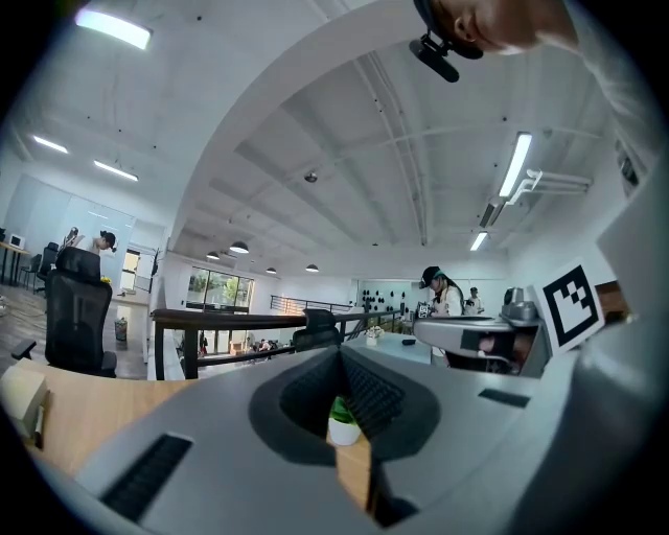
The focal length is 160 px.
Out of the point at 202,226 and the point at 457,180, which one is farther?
the point at 202,226

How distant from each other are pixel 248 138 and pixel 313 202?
2.12 metres

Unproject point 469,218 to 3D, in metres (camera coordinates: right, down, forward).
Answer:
(3.451, -1.258, 3.156)

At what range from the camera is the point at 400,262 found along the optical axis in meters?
5.27

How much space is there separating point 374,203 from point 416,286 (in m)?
3.41

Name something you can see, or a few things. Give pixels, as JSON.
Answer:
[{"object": "plant", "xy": [343, 418]}]

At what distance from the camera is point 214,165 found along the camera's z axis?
104.3cm

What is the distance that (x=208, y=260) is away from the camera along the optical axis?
19.229 ft

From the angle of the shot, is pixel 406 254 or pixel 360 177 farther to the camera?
pixel 406 254

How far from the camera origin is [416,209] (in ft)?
10.87

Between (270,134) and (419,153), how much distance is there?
244.5cm

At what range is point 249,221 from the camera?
484.4 cm

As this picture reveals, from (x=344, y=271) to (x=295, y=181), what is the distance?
3.89m

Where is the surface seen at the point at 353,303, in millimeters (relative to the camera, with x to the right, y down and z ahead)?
(758, 1341, 5840)

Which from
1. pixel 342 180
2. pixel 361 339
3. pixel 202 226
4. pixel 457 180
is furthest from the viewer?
pixel 202 226

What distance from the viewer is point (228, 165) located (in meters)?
2.66

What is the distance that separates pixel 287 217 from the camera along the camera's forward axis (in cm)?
484.4

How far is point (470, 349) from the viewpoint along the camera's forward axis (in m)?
0.10
